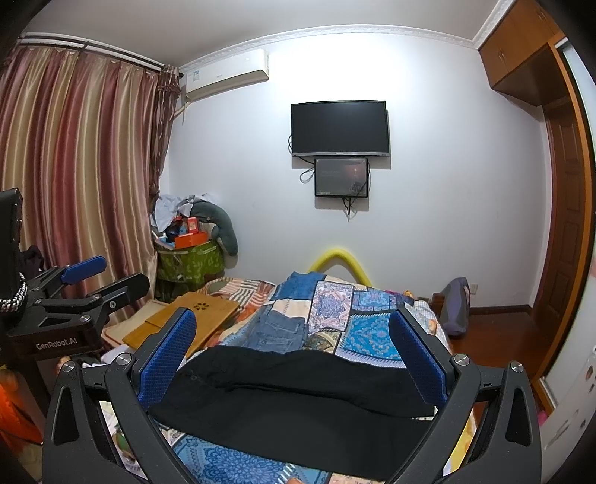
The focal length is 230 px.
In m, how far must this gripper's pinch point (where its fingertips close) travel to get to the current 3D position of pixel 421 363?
0.076

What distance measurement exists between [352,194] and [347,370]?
1282mm

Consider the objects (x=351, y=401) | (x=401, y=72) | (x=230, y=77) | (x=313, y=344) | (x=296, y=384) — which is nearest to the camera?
(x=351, y=401)

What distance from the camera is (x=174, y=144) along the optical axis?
1942 millimetres

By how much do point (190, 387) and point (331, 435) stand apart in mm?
347

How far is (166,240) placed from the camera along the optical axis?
165.6cm

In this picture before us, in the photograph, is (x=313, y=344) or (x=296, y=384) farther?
(x=313, y=344)

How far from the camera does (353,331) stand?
30.02 inches

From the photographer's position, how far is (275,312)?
0.857 m

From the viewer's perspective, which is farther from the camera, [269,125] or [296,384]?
[269,125]

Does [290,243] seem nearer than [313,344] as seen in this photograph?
No

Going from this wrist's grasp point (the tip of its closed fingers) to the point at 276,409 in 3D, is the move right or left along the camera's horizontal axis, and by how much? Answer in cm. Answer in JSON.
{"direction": "left", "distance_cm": 3.3}

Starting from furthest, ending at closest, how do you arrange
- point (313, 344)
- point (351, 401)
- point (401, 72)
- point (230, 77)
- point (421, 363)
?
1. point (230, 77)
2. point (401, 72)
3. point (313, 344)
4. point (351, 401)
5. point (421, 363)

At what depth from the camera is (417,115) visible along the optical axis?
1315 millimetres

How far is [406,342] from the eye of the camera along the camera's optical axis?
0.094 meters

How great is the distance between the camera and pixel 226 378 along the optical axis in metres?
0.494

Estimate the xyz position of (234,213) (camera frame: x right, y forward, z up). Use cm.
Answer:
(-49.2, 192.3, 28.7)

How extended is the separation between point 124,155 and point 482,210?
287.4 centimetres

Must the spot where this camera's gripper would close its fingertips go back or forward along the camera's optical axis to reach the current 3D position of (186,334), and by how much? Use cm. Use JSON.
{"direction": "back", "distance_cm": 2.8}

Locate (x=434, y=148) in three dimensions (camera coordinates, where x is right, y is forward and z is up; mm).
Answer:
(1049, 1343, 729)

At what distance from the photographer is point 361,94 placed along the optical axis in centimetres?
139.4

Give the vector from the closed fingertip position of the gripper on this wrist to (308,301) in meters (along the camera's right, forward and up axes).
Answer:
(0.069, 0.814, -0.190)

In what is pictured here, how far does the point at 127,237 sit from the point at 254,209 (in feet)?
3.548

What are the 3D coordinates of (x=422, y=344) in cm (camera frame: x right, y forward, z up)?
(5.8, 8.3, -4.3)

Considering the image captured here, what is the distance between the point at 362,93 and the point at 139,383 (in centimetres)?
189.0

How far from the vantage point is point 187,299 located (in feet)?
3.479

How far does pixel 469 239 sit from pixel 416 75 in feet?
4.443
